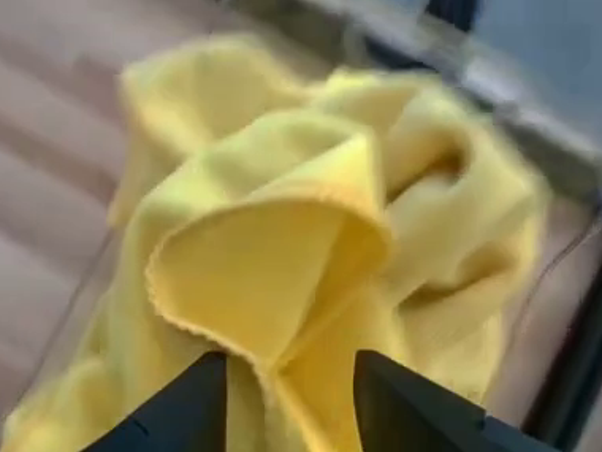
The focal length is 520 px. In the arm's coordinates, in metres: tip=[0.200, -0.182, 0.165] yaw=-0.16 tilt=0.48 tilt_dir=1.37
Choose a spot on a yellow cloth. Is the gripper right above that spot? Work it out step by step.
Yellow cloth: at (268, 268)
Where the gripper would land: (261, 357)
Offset right in the image ≈ -0.005 m
Offset up in the image ≈ 0.026 m
Image right, in the arm's axes = (cos(yaw), sin(yaw)) = (cos(-0.16), sin(-0.16)) = (0.987, -0.159)
Image up, in the arm's axes = (-sin(yaw), cos(yaw)) = (0.159, 0.987)
Move = offset right * image right + offset up * image up = -0.005 * (0.987, -0.159) + 0.026 * (0.159, 0.987) = (-0.001, 0.026) m
Target = tip + move = (0.200, -0.182) + (-0.001, 0.026) = (0.199, -0.156) m
Distance to move = sqrt((-0.001)^2 + 0.026^2) = 0.026 m
Lined up (within 0.02 m)? 0.026 >= 0.02, so no
